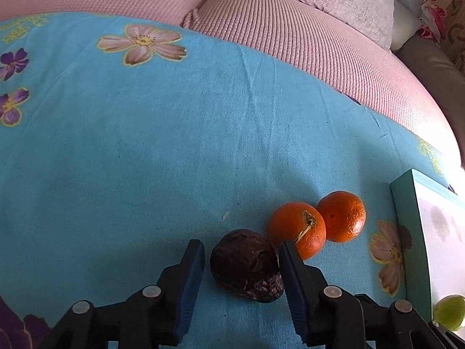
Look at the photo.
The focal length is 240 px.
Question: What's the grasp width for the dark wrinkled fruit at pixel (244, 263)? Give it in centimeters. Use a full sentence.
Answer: The true width of the dark wrinkled fruit at pixel (244, 263) is 3.2 centimeters.

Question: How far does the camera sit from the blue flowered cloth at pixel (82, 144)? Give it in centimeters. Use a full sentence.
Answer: The range from the camera to the blue flowered cloth at pixel (82, 144) is 12.7 centimeters.

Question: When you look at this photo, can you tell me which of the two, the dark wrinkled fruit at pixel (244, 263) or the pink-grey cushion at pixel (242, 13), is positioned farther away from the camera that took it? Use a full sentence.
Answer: Measured from the camera, the farther of the dark wrinkled fruit at pixel (244, 263) and the pink-grey cushion at pixel (242, 13) is the pink-grey cushion.

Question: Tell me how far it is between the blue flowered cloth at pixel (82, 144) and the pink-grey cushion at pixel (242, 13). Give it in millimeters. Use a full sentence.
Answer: Taking depth into account, the blue flowered cloth at pixel (82, 144) and the pink-grey cushion at pixel (242, 13) are 332 millimeters apart.

